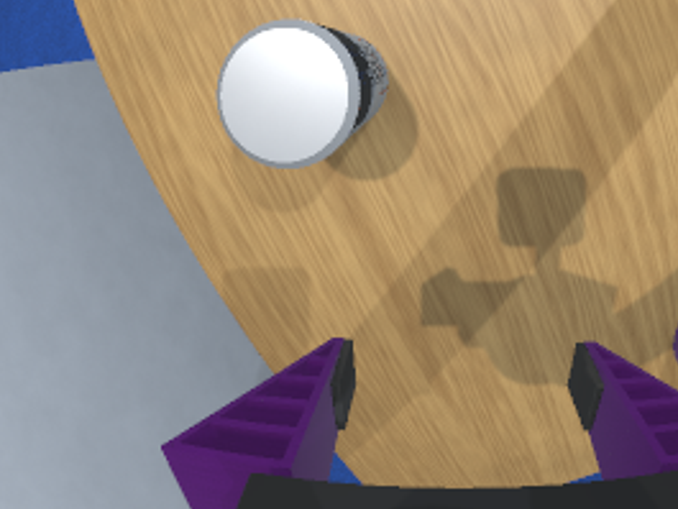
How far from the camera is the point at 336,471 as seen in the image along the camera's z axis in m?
1.392

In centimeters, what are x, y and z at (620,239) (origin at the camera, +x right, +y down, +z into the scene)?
(21.0, -1.1, 29.3)

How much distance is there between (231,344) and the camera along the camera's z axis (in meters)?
0.896

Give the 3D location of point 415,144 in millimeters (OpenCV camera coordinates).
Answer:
(51, -75, 299)

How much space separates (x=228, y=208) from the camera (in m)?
0.348

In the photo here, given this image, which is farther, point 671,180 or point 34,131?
point 34,131

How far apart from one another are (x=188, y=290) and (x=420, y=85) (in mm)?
678

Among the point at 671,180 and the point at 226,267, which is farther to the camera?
the point at 226,267

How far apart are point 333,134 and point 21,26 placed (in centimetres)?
135.5

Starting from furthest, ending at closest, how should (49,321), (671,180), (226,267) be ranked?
(49,321) > (226,267) > (671,180)

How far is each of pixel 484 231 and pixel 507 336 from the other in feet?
0.314

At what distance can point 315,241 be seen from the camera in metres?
0.345

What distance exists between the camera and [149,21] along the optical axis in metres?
0.299

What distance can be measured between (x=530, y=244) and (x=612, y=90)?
12.8 cm

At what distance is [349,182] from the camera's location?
320 mm

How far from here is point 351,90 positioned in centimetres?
17.8

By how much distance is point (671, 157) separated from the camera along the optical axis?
259 mm
